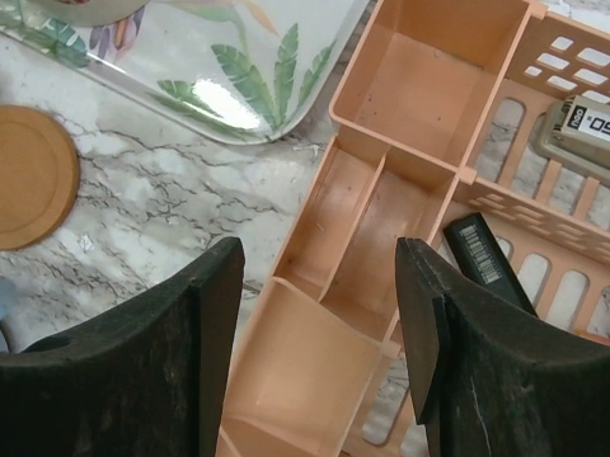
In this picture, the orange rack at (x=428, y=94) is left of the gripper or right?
The answer is right.
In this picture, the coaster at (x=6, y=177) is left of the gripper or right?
The answer is left.
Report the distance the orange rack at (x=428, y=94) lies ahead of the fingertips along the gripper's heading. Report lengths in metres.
That'd be 0.153 metres.
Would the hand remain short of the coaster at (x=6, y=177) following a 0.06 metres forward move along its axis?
yep
